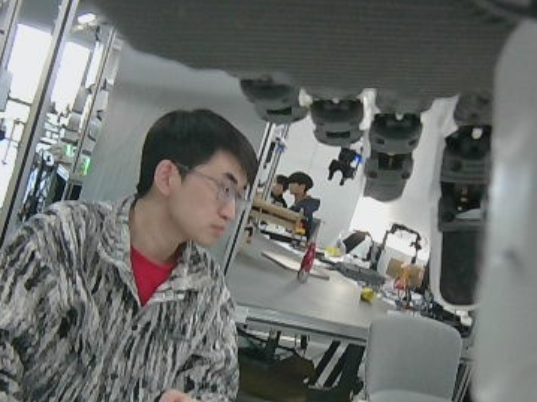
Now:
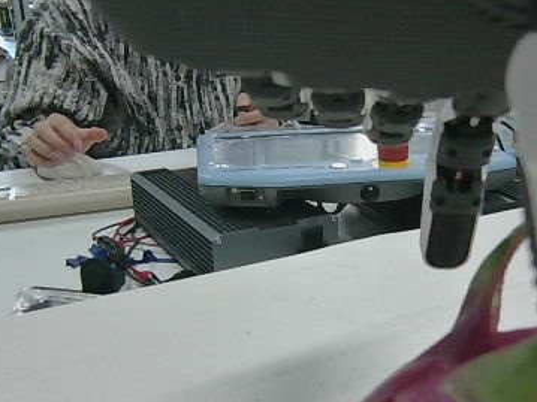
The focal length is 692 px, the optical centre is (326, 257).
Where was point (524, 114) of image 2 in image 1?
moved
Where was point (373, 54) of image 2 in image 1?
on the gripper
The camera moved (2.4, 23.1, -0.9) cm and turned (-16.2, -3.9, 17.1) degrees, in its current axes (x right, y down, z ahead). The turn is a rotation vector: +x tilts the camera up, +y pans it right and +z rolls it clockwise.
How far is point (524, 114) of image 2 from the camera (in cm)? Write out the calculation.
Same point in image 1: it moved, so can't triangulate
Depth by eye ≈ 8.1 cm
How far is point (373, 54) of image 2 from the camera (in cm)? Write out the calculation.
Same point in image 1: it moves with the camera, so can't triangulate
Depth by eye ≈ 9.7 cm
